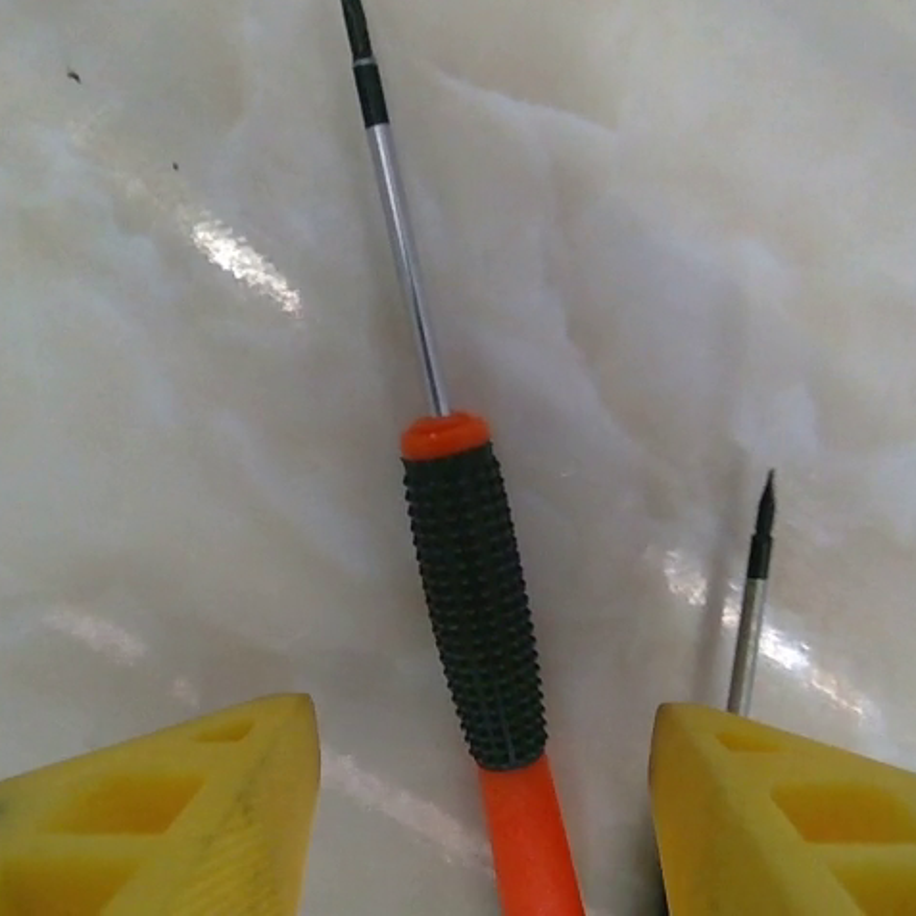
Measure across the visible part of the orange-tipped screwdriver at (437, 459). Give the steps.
Actual size ~ 1.1 cm
Opposite edges: (404, 466), (493, 448)
Size in the image = sqrt((493 - 404)**2 + (466 - 448)**2) = 91 px
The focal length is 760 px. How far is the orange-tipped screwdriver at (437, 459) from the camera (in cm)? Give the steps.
Distance = focal length * actual size / size in the image = 760 * 1.1 / 91 = 9.2 cm
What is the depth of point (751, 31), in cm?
9.7
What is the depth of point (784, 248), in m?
0.10
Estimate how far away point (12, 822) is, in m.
0.06
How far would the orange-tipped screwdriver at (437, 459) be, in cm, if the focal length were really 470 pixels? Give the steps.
Distance = focal length * actual size / size in the image = 470 * 1.1 / 91 = 5.7 cm
